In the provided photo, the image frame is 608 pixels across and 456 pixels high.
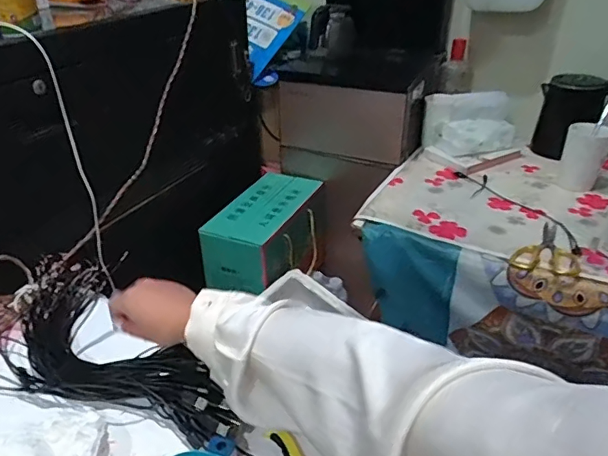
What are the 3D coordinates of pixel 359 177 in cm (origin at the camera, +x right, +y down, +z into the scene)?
(13.0, -12.1, 122.3)

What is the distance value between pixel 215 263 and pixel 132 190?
0.242 metres

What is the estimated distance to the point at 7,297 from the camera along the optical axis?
2.398 feet

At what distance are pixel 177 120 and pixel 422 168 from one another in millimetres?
564

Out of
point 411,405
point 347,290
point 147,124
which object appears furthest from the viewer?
point 347,290

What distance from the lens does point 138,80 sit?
94.6 cm

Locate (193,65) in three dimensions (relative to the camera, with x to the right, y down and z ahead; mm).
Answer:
(-248, -365, 1110)

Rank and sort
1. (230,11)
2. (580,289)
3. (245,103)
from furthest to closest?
(245,103) → (230,11) → (580,289)

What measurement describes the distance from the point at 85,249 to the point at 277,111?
2.037 ft

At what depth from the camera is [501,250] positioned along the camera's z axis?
2.912 ft

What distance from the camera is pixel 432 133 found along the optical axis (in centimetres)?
120.9

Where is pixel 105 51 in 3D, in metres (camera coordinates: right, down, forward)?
(-0.363, -0.322, 0.892)

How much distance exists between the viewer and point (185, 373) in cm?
58.5

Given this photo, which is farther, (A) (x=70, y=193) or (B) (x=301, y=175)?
(B) (x=301, y=175)

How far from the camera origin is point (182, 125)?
1.135 metres

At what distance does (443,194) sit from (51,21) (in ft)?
3.031

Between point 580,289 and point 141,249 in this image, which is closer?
point 580,289

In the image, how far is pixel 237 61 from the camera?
3.815 feet

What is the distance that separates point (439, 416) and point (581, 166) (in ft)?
3.038

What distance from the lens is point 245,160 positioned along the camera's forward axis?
4.112 ft

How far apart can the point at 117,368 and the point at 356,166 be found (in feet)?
2.547

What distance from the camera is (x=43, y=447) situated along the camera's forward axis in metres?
0.542
